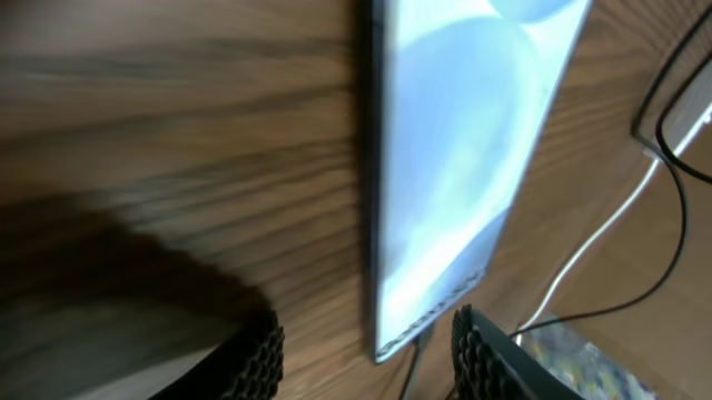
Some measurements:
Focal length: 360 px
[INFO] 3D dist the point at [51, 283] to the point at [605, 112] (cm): 24.4
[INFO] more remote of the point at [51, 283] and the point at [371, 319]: point at [371, 319]
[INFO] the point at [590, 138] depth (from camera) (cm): 20.8
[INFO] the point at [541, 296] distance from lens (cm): 48.8
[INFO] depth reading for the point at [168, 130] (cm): 5.2
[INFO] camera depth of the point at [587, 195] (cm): 30.4
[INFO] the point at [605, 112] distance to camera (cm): 20.0
